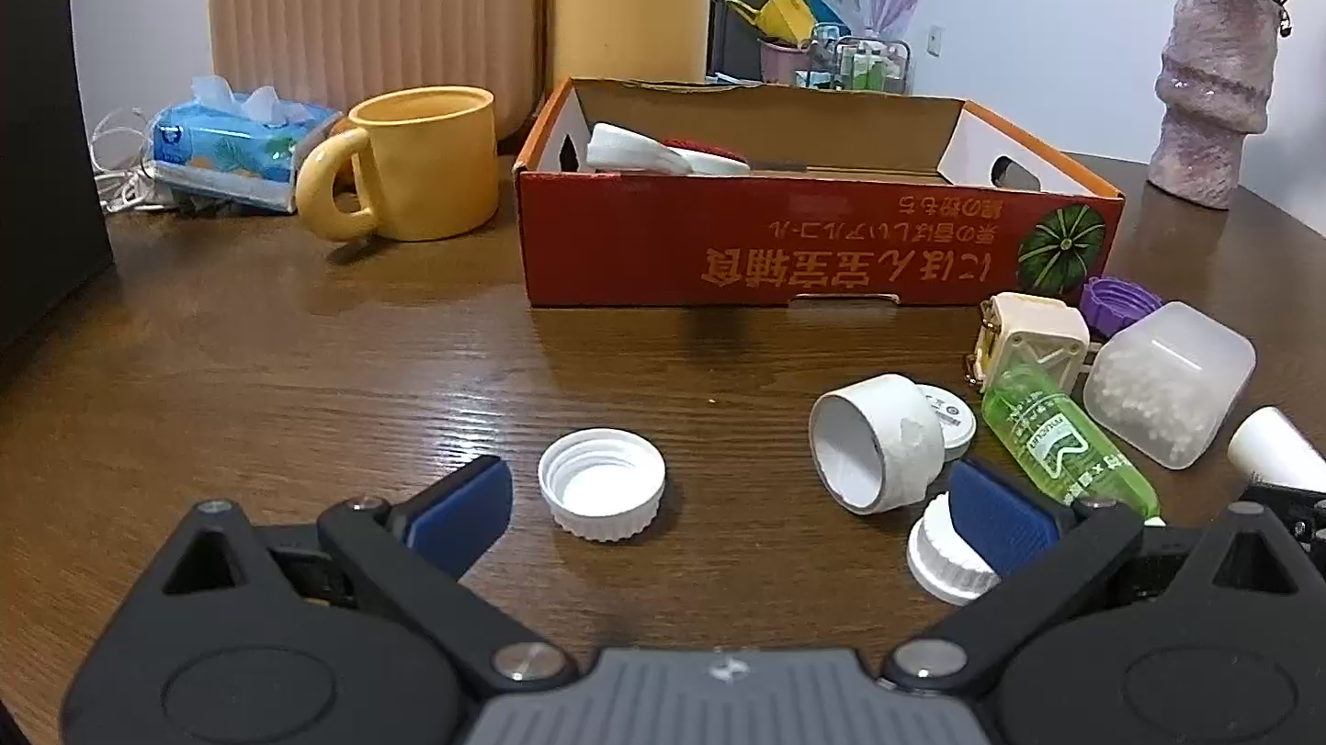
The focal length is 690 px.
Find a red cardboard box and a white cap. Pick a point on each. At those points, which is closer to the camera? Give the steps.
Red cardboard box: pixel (870, 195), depth ≈ 32.0 cm
White cap: pixel (599, 477), depth ≈ 21.5 cm
Compare the depths: 21.5 < 32.0
Closer to the camera: white cap
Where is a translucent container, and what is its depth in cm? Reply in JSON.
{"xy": [1172, 374], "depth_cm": 24.7}
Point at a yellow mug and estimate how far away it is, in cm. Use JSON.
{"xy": [421, 150], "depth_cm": 36.2}
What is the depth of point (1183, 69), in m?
0.58
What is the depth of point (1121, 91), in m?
1.06
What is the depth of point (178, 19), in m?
2.11
